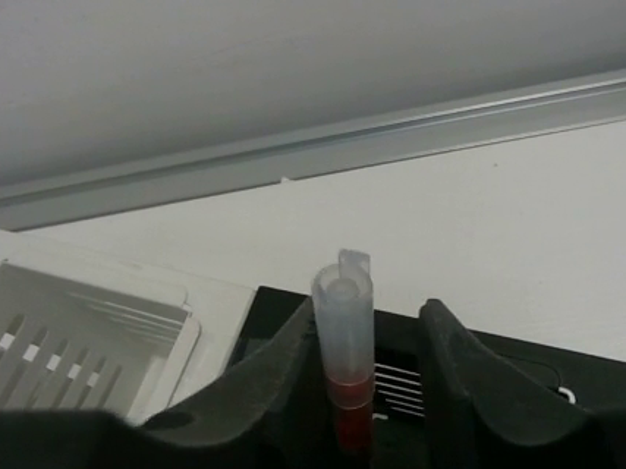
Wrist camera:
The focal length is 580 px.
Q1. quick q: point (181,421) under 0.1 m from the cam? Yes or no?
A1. yes

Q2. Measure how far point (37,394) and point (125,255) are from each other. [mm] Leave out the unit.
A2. 141

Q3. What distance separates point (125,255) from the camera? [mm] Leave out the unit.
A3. 358

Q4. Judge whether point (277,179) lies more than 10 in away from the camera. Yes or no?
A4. yes

